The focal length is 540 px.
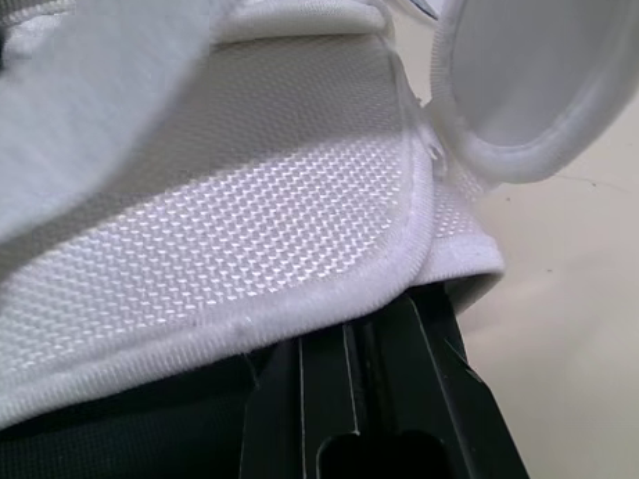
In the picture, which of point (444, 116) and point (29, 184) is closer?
point (29, 184)

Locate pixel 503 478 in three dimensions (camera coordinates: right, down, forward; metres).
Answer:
(0.019, 0.025, 0.055)

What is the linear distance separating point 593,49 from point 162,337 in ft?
0.21

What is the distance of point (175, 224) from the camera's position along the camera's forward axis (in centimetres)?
7.3

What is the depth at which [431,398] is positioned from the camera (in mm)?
61

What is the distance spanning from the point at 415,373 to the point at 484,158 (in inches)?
1.73

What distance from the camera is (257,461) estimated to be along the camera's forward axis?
57 millimetres

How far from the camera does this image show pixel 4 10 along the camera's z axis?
8.7 cm

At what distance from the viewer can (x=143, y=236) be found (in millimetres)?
73

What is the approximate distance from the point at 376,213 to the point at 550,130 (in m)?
0.03

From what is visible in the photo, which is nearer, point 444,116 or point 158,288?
point 158,288

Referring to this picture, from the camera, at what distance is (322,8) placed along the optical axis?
96mm

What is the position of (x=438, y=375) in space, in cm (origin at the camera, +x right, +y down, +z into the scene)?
(1.4, 1.6, 6.4)

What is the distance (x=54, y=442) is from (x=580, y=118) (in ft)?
0.28

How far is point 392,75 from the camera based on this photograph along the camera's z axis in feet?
0.33

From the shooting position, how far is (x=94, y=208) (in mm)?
75

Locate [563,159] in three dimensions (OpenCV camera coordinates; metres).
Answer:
(0.034, -0.011, 0.077)

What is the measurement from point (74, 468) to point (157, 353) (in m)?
0.03

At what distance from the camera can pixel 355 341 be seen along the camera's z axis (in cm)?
7.0
